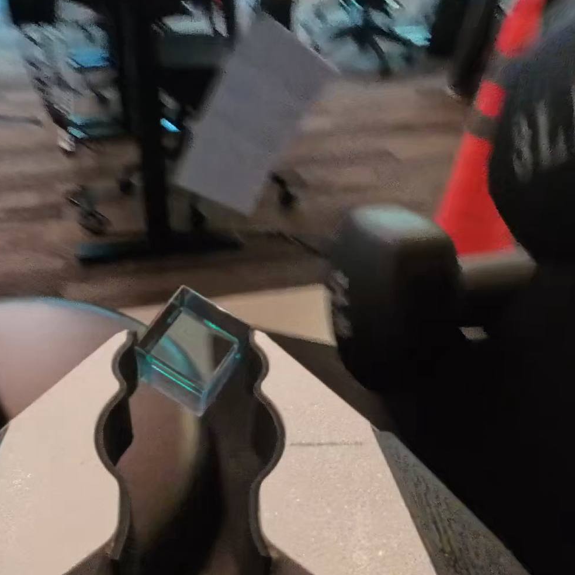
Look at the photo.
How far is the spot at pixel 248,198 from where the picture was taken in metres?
Roughly 1.543 m.
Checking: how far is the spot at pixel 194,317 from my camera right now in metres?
Roughly 0.132 m.
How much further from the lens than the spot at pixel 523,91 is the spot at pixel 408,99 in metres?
Roughly 2.951 m.
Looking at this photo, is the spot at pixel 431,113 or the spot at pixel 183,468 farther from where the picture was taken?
The spot at pixel 431,113.
